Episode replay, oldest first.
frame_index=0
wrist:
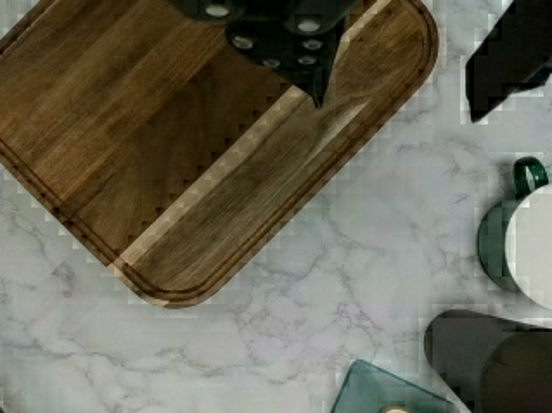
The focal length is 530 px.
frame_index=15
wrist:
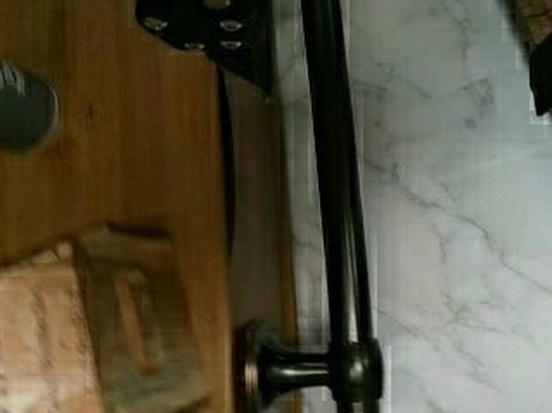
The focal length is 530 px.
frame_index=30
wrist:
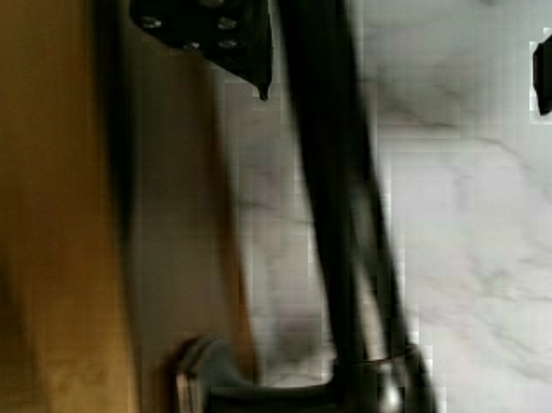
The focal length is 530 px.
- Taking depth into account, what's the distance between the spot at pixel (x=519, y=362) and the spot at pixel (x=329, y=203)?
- 128 millimetres.
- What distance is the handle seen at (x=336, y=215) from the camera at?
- 144 millimetres.
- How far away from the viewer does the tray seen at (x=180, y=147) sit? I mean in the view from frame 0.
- 520 millimetres.
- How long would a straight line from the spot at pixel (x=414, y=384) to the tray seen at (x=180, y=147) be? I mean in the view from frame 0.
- 323 millimetres.
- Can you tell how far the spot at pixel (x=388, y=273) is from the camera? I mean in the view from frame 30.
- 144 millimetres.
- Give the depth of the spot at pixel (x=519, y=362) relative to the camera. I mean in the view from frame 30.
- 215 millimetres.
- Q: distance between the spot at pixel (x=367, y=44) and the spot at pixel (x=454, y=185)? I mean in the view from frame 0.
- 165 millimetres.
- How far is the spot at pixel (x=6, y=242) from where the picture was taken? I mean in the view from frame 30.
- 103 millimetres.
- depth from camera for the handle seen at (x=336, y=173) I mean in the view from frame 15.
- 269 millimetres.
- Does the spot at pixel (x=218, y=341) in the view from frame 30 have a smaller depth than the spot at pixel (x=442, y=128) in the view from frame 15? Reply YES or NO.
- YES.
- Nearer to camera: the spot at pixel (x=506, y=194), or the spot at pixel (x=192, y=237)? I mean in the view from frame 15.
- The spot at pixel (x=192, y=237).
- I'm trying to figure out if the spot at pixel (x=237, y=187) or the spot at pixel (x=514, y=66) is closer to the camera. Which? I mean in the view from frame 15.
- The spot at pixel (x=237, y=187).
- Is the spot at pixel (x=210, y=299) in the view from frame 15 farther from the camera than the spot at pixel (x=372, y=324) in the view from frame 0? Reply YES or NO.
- NO.
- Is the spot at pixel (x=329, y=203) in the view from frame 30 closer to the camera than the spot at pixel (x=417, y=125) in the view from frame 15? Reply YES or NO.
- YES.
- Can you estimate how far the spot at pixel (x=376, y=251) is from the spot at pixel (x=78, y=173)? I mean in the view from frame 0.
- 298 millimetres.
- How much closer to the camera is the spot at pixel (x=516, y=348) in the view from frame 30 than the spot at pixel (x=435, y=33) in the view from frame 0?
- 315 millimetres.
